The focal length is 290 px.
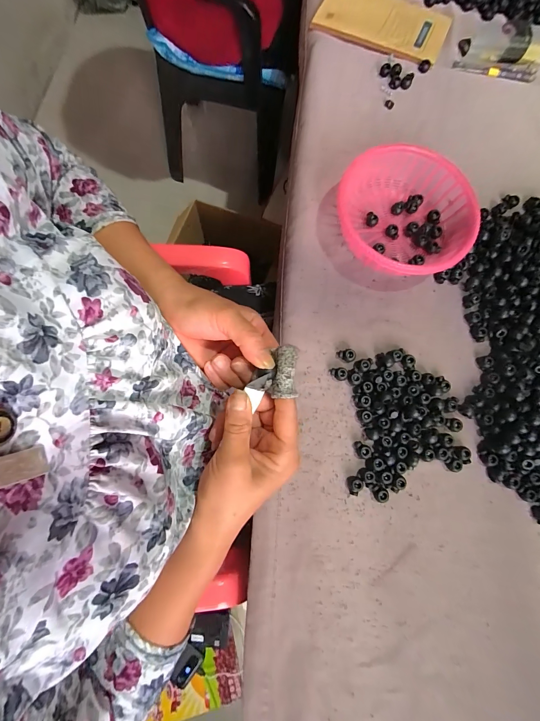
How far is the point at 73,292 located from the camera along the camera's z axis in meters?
0.18

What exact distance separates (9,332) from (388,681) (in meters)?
0.44

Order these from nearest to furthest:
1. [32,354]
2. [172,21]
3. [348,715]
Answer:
[32,354] → [348,715] → [172,21]

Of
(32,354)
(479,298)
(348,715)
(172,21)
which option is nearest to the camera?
(32,354)

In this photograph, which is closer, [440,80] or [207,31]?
[440,80]

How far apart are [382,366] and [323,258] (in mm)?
158

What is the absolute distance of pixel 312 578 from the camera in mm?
308

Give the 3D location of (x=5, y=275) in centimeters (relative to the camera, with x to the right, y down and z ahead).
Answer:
(-14.6, -4.7, 16.2)

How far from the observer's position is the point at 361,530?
31.8 cm

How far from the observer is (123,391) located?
19.2 centimetres

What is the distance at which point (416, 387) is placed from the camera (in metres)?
0.34

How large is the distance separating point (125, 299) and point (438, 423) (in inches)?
13.42

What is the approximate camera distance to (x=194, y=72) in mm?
718

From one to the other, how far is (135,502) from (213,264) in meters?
0.32

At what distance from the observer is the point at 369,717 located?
0.29 meters

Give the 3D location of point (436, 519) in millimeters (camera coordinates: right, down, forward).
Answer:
(188, 179, 330)

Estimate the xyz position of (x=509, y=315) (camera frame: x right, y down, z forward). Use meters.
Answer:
(0.300, -0.056, 0.366)

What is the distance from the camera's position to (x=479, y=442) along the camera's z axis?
0.35 meters

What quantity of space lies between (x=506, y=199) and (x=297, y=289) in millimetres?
343

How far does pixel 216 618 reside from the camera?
62.1 centimetres

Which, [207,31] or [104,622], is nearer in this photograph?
[104,622]

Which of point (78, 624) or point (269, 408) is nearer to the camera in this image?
point (78, 624)

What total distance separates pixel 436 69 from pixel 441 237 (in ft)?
1.08
